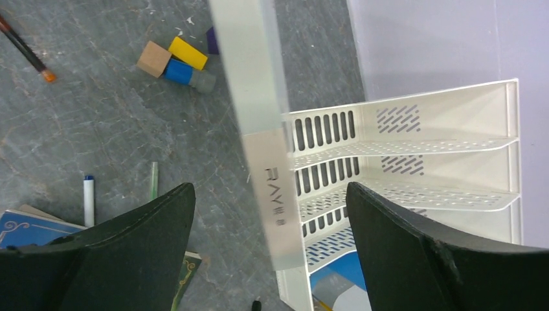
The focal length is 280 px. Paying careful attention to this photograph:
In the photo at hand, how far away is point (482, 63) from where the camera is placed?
45.8 centimetres

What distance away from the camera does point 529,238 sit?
18.86 inches

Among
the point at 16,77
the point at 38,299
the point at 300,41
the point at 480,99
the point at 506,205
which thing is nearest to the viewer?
the point at 38,299

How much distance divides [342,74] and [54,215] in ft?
1.732

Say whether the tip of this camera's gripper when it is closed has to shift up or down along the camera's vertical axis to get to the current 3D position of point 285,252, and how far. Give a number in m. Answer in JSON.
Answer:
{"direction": "down", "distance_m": 0.034}

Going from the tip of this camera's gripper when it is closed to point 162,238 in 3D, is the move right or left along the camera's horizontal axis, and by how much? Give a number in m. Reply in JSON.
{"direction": "left", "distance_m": 0.040}

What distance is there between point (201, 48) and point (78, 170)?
0.231 metres

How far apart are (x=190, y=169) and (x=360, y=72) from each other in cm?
42.3

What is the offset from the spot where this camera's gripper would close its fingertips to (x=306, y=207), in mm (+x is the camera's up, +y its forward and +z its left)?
(-71, 335, -59)

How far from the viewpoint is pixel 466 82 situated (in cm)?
48.5

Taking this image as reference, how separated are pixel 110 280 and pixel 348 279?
415 mm

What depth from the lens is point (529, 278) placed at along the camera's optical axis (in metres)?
0.048

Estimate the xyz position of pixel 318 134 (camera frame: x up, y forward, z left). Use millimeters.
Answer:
(42, 539, -88)

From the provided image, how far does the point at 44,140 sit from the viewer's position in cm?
31.1

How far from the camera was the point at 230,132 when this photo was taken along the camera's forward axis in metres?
0.438

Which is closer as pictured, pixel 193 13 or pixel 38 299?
pixel 38 299

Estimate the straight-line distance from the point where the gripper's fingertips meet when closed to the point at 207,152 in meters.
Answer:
0.286

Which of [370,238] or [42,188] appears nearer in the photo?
[370,238]

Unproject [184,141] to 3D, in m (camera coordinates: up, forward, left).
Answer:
(0.021, 0.398, 0.127)

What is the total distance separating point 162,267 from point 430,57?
0.578 meters

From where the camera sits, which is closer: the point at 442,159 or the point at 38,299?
the point at 38,299

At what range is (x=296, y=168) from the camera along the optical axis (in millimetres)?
438

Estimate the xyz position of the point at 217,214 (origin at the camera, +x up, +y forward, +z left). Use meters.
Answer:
(-0.089, 0.430, 0.085)

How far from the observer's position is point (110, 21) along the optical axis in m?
0.344

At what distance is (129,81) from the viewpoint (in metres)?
0.357

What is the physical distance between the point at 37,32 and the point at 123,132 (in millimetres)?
135

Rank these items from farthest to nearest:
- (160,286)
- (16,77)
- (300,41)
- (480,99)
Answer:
(300,41), (480,99), (16,77), (160,286)
